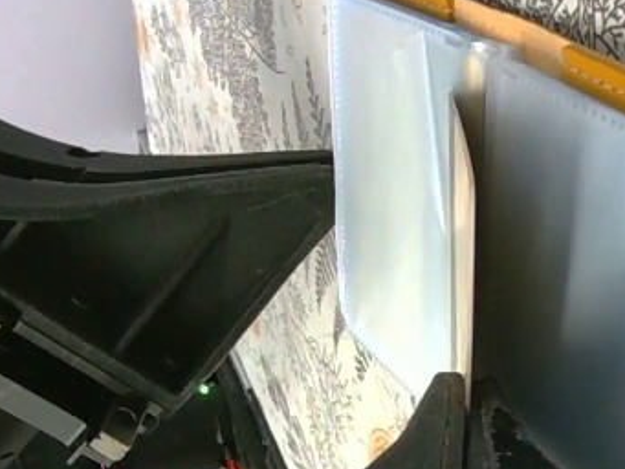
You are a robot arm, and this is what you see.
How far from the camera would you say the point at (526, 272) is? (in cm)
Roughly 13.4 centimetres.
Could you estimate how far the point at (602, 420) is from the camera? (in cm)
I'd say 11.9 centimetres.
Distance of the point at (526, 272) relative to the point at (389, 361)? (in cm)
My estimate is 8.1 centimetres.
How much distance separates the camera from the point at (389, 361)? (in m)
0.209 metres.
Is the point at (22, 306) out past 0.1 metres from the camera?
Yes
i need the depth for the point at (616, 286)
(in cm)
Roughly 11.1 centimetres from the viewpoint.
